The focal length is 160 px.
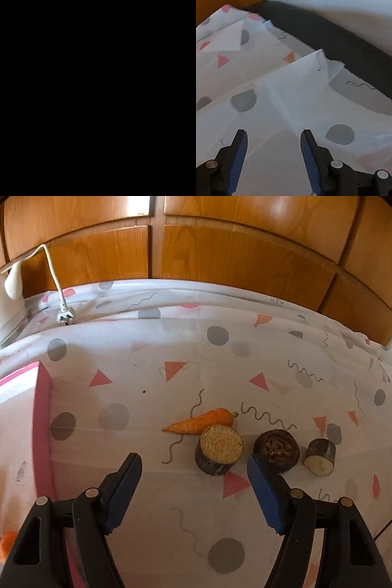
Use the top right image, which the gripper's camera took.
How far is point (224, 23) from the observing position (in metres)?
0.257

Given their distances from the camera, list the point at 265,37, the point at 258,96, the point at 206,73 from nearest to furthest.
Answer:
the point at 258,96 → the point at 206,73 → the point at 265,37

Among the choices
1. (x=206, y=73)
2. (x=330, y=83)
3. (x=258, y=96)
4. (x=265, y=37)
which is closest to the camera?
(x=258, y=96)

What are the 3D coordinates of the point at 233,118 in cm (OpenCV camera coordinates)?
(-6.9, 2.5, 17.5)

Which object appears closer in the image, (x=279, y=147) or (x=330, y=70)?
(x=279, y=147)

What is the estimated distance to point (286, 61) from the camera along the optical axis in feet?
0.839

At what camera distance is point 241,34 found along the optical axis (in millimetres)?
260

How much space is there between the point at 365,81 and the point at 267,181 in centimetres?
19.4

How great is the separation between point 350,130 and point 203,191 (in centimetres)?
14.5

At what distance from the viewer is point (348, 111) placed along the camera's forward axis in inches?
7.75

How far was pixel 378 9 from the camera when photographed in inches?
8.51

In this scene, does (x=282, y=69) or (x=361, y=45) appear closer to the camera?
(x=282, y=69)

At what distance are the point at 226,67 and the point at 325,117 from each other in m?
0.186

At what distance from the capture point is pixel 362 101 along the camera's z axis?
0.690 feet

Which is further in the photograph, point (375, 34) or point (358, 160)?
point (375, 34)

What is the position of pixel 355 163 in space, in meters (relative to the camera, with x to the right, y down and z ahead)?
(0.075, 0.077, 0.169)

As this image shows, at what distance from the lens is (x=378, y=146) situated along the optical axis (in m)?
0.161

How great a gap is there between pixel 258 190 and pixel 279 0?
1.467 ft

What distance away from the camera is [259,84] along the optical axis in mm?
168

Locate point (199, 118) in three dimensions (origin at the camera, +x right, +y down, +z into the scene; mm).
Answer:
(-115, 27, 171)

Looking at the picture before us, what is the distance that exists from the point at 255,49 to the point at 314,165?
236 millimetres

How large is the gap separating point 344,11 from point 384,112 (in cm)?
20.6

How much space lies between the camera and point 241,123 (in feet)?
0.586
